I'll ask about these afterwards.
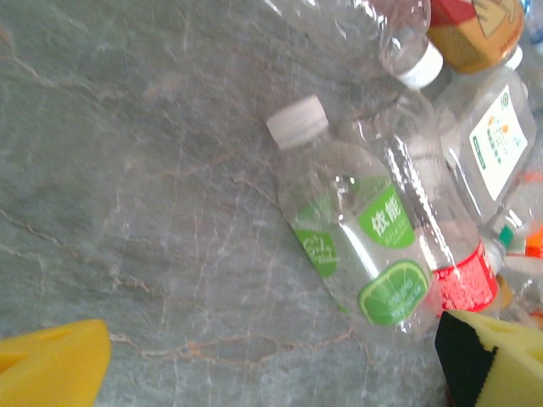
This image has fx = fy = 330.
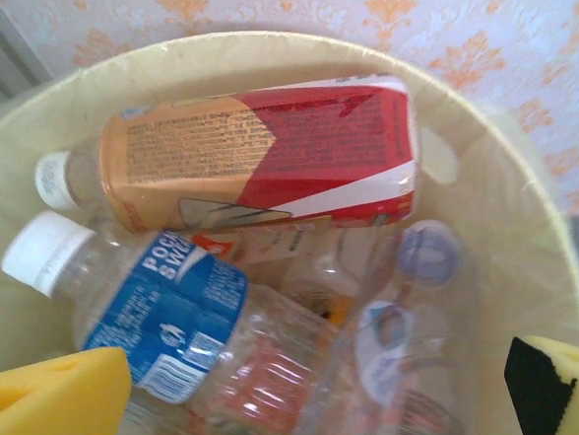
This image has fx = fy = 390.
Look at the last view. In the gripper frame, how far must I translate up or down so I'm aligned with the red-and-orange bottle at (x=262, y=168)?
up: 1.8 cm
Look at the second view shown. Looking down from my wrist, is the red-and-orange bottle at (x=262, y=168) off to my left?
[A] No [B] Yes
B
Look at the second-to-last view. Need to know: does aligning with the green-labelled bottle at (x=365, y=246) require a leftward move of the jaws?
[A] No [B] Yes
A
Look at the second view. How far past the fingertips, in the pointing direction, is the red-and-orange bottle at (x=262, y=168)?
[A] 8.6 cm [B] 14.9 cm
A
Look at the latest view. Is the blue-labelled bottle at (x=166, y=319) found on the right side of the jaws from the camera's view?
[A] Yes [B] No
B
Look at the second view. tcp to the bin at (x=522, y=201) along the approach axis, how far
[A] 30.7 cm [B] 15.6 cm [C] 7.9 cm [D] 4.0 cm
C
